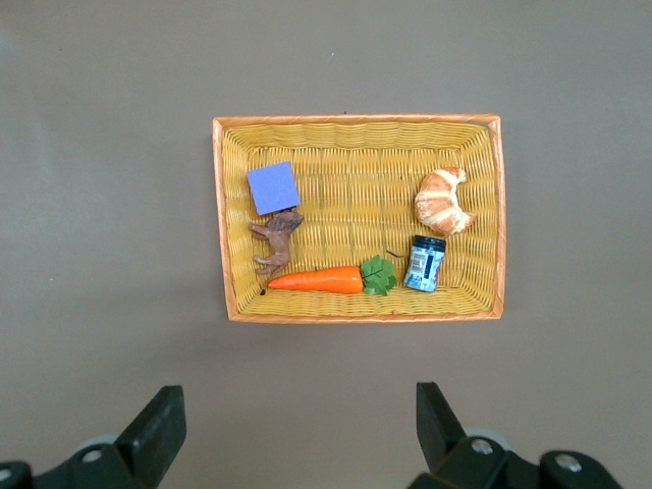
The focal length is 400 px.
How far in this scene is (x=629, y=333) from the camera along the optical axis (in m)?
0.622

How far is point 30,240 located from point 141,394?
0.976 ft

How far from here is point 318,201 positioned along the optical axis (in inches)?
23.60

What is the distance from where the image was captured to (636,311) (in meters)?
0.619

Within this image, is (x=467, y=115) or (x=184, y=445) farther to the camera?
(x=184, y=445)

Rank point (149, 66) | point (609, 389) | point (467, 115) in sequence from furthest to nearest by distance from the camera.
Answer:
point (609, 389) → point (149, 66) → point (467, 115)

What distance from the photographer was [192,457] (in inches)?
25.12

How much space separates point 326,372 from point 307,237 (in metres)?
0.216

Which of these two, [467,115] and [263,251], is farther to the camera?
[263,251]

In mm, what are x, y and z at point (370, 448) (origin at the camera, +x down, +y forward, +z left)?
(329, 637, -68)

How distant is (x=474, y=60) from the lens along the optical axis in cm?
58.7

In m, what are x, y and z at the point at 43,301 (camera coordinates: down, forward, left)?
(0.087, 0.617, 0.450)

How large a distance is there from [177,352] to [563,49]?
29.68 inches

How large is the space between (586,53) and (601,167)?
0.172m

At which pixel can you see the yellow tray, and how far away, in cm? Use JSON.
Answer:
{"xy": [359, 131], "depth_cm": 54.9}

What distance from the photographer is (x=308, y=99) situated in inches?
23.30

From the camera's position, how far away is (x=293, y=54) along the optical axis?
0.586 metres

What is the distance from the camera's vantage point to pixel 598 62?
587mm
